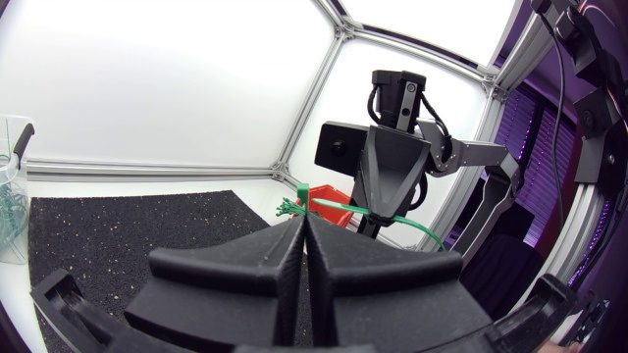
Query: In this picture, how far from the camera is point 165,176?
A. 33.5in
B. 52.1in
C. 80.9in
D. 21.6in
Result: D
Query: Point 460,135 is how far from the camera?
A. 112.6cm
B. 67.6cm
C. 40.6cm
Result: B
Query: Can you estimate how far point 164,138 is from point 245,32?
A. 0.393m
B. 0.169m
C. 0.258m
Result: A
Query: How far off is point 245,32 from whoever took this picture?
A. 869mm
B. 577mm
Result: B
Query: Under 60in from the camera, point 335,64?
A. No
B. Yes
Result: B
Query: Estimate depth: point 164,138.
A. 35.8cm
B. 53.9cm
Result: B
